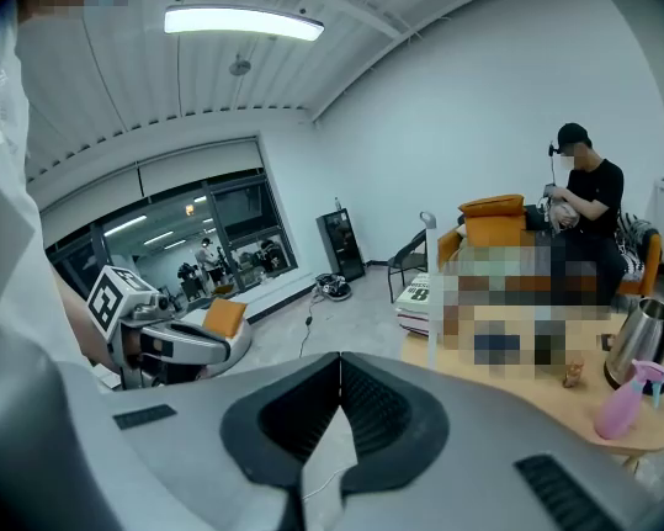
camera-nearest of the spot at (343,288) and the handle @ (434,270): the handle @ (434,270)
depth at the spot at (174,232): 215 cm
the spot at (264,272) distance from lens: 270 cm
